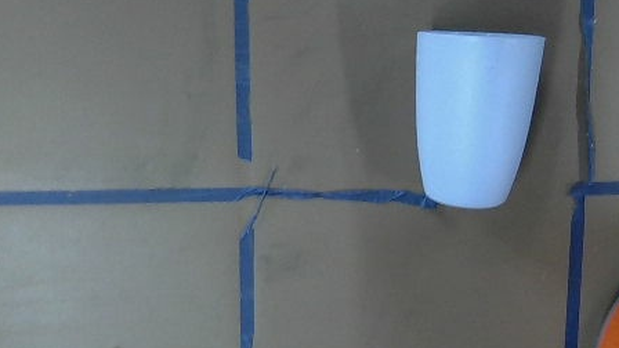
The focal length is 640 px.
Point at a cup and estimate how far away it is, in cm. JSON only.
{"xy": [475, 78], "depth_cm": 37.4}
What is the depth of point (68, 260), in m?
0.447
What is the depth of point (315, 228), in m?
0.453
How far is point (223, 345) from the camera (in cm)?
46.1
